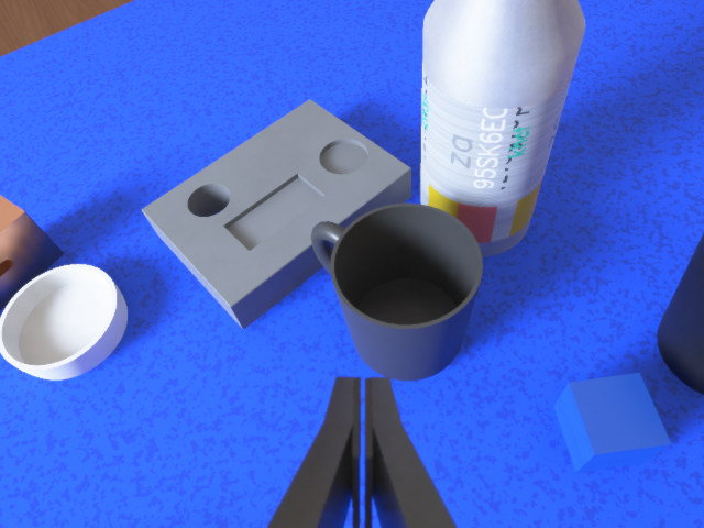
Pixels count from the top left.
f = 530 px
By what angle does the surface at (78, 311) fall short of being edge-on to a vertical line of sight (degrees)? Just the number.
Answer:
90
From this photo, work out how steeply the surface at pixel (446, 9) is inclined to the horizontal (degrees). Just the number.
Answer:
60
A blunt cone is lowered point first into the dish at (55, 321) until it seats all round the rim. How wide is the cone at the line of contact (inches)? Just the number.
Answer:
2.5
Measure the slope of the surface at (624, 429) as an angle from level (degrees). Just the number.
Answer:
0
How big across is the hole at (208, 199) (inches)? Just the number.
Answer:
1.1
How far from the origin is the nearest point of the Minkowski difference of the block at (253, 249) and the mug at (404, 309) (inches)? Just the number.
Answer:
0.3
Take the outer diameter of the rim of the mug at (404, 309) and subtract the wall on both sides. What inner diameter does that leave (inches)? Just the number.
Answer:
2.6
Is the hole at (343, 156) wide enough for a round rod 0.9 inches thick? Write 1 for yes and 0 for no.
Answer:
1
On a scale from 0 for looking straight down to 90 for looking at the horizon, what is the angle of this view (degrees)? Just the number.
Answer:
34
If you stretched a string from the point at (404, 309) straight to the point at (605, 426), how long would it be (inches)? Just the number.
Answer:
4.6
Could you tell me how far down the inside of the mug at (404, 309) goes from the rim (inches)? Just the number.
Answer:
2.5
